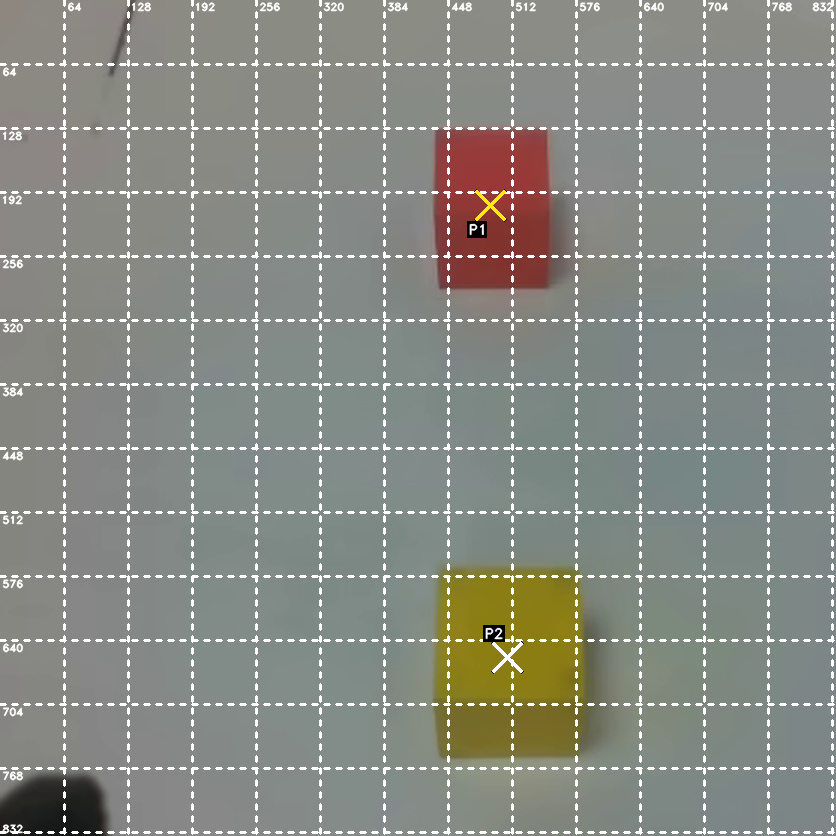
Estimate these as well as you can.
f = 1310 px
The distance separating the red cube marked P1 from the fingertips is 0.344m.
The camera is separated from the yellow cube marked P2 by 0.347m.
